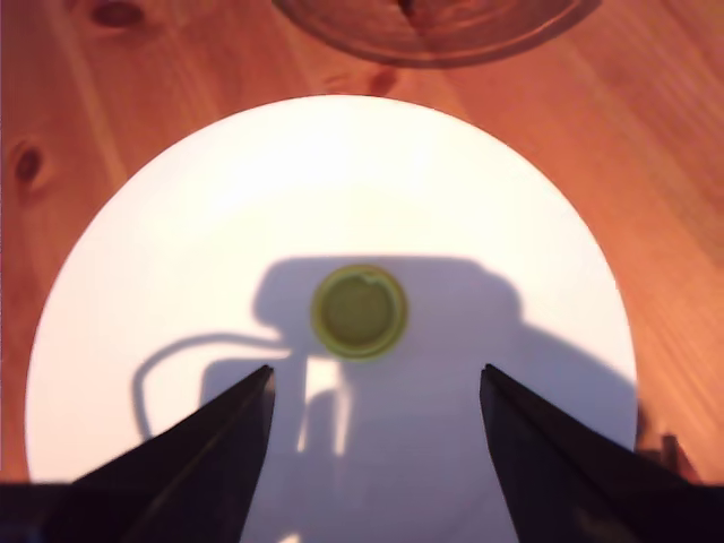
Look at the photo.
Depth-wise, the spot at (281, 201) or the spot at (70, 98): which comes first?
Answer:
The spot at (281, 201).
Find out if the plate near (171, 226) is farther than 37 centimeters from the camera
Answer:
No.
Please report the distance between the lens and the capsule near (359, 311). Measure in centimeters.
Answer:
Approximately 18.0 centimeters.
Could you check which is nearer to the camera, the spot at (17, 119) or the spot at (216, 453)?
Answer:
The spot at (216, 453).
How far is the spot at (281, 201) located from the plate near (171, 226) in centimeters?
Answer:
Approximately 4.2 centimeters.
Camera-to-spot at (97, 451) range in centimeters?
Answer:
Approximately 17.9 centimeters.
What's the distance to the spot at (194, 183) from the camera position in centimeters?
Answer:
Approximately 19.9 centimeters.
